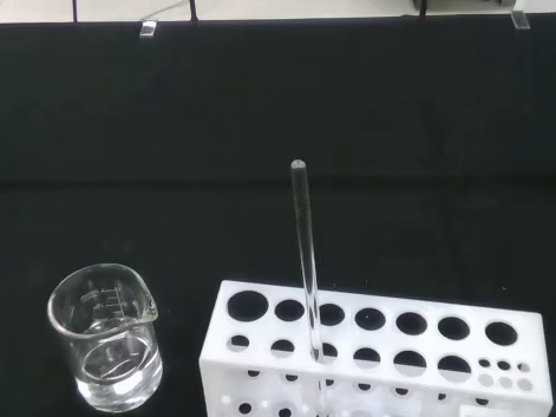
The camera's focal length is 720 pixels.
Camera distance of pixel <371, 300>? In cm, please.
Answer:
51.1
what is the distance from camera to pixel <524, 183> minus the distance to pixel <322, 307>
In cm, please.
Answer:
20.9
Next: depth of pixel <217, 125> minus depth of pixel <460, 264>. In cm, please.
Answer:
16.1
